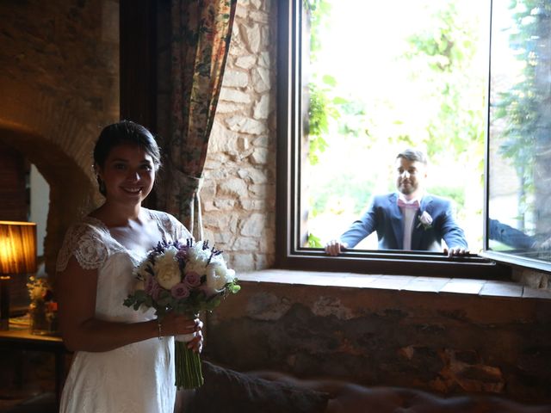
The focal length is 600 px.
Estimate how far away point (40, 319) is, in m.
4.42
